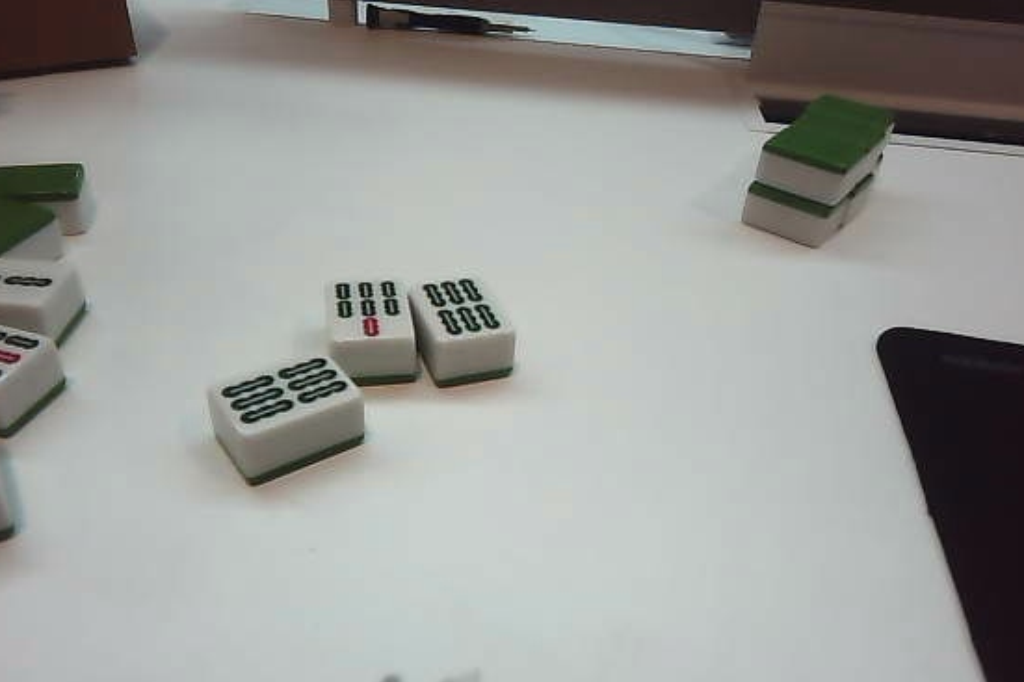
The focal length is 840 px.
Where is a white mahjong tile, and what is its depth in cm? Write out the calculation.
Position in the image: (283, 417)
Edge pixels: (219, 440), (355, 388)
Size in pixels = sqrt((355 - 219)^2 + (440 - 388)^2) = 146 px
Actual size ≈ 4.8 cm
Depth = focal length * actual size / size in pixels = 840 * 4.8 / 146 = 27.6 cm
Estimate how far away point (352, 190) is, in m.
0.464
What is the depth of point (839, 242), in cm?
44.9
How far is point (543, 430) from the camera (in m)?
0.316
